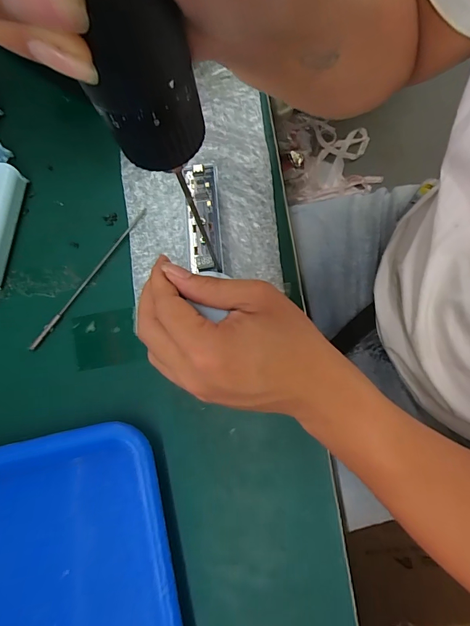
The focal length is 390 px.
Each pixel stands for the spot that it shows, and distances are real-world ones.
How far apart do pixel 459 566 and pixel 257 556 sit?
5.13 inches

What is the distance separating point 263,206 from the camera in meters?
0.323

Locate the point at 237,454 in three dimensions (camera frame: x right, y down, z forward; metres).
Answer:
(0.002, 0.107, 0.297)

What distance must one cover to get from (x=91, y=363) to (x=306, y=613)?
238mm

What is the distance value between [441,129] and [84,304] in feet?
1.566

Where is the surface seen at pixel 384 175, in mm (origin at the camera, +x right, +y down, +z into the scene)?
(204, -188, 536)

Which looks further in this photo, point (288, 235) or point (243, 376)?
point (288, 235)

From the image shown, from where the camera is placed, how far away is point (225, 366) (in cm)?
21.2

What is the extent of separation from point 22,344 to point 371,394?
0.881 feet

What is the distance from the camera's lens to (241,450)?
297 mm

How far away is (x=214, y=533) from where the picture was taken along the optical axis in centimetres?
28.9

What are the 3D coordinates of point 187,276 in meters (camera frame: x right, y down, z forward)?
(-0.029, -0.022, 0.243)

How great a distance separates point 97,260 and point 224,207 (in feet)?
0.379

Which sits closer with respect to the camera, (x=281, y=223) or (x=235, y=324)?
(x=235, y=324)

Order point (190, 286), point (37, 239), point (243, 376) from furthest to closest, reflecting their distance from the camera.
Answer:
1. point (37, 239)
2. point (190, 286)
3. point (243, 376)

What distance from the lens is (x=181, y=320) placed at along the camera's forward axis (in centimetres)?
22.0

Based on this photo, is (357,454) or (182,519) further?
(182,519)

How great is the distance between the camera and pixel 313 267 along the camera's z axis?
1.538ft

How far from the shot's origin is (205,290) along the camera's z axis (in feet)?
0.778

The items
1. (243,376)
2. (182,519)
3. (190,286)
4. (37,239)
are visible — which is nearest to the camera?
(243,376)

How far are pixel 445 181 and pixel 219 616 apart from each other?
1.177ft

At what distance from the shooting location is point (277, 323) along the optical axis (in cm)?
22.1

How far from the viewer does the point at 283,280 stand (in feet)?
1.035
